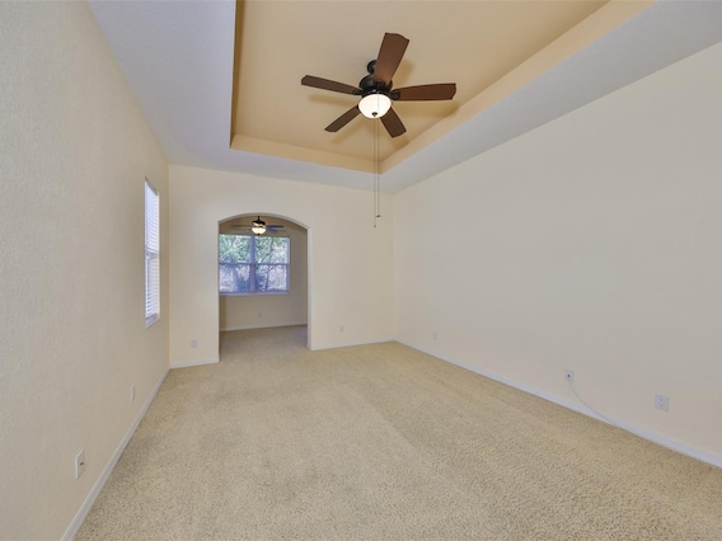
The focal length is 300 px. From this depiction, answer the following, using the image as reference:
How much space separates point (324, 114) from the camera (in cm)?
325

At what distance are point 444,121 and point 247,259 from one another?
575cm

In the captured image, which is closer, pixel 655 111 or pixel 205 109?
pixel 655 111

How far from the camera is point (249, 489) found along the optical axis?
72.2 inches

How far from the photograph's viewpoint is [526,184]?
10.5 ft

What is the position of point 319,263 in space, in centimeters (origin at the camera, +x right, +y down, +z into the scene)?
(-67, -12, 511)

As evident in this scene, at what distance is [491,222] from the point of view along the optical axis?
3.64 metres

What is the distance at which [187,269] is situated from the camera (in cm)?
429

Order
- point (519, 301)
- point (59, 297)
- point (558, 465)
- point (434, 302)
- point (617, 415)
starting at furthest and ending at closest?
1. point (434, 302)
2. point (519, 301)
3. point (617, 415)
4. point (558, 465)
5. point (59, 297)

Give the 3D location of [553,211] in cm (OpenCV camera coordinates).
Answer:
(192, -59, 295)

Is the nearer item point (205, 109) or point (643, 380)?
point (643, 380)

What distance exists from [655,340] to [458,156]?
108 inches

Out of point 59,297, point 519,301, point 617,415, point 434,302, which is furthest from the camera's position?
point 434,302

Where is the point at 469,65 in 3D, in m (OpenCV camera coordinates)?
(0.90, -1.68, 2.45)

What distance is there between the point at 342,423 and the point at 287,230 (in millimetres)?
5808

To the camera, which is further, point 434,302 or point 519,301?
point 434,302

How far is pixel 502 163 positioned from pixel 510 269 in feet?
4.08

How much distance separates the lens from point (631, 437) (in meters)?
2.28

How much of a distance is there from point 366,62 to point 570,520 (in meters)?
3.29

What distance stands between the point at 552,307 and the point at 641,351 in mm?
762

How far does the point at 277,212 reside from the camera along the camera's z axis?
15.7 feet

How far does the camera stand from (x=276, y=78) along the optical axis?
2.65 meters

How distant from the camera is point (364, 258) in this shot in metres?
5.45
